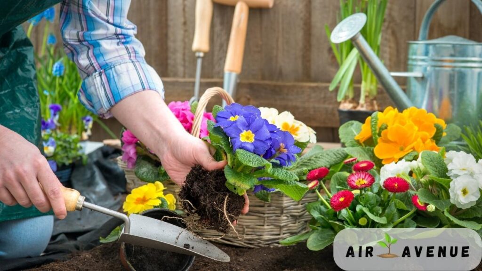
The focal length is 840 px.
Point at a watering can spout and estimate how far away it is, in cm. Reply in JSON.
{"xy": [369, 56], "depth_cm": 171.1}
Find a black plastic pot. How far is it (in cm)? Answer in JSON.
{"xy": [353, 115], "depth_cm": 199.4}
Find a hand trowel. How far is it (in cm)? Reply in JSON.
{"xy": [150, 230], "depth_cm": 128.0}
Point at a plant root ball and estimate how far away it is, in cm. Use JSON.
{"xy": [210, 199], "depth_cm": 128.5}
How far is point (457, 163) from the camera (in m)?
1.342
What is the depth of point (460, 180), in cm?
130.8
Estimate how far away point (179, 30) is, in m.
2.461
